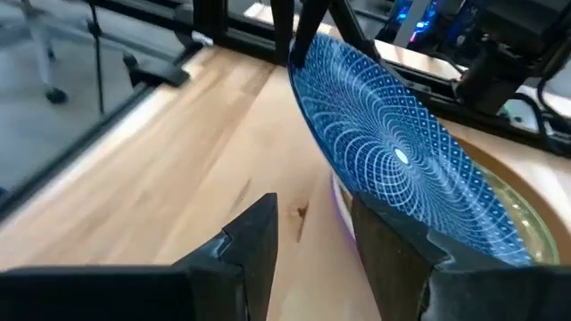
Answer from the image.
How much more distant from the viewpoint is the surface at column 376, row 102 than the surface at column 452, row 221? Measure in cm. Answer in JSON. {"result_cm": 3.1}
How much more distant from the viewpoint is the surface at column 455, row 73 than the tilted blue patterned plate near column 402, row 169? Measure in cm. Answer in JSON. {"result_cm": 25.6}
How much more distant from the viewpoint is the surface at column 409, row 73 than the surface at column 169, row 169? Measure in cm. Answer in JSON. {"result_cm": 15.4}
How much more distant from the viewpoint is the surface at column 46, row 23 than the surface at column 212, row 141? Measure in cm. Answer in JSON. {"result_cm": 112.0}
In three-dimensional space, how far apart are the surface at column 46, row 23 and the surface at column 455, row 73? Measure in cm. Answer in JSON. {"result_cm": 177.4}
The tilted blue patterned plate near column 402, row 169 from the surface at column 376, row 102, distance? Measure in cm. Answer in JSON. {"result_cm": 5.6}
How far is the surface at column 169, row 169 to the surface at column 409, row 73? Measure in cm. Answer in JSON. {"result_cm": 32.9}
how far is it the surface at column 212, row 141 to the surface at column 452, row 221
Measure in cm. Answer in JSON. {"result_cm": 20.1}
